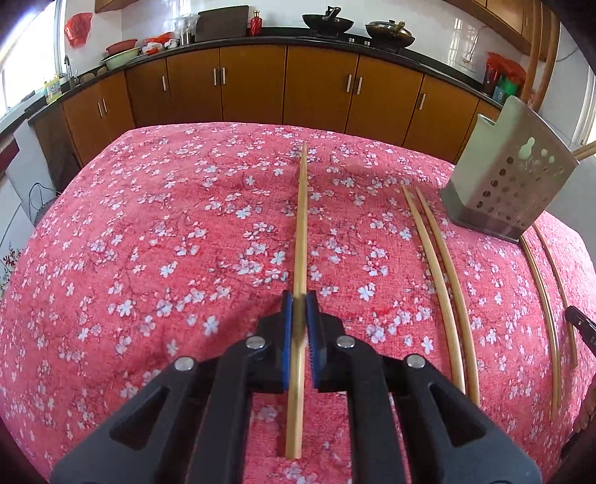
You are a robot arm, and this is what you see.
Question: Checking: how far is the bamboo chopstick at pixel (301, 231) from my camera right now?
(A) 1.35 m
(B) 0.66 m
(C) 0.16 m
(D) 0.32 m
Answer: C

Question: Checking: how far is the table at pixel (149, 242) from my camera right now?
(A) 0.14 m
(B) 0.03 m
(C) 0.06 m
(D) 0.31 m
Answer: A

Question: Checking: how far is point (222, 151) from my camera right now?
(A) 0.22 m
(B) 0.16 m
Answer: A

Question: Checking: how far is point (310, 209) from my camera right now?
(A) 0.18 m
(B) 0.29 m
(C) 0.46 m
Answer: A

